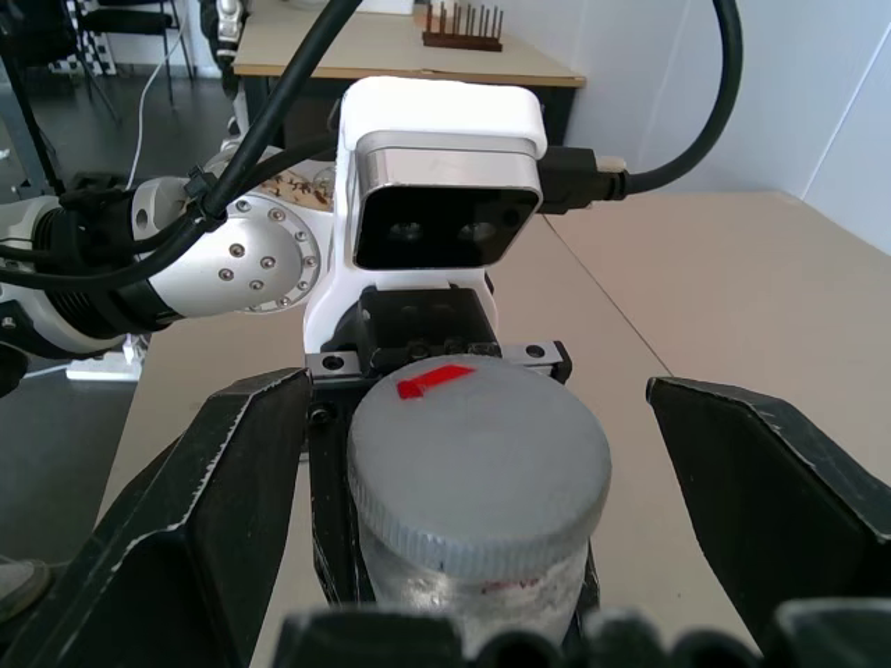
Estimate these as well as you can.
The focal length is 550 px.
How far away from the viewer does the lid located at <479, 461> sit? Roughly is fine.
Its depth is about 9 centimetres.
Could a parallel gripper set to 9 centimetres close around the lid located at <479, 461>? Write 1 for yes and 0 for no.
1
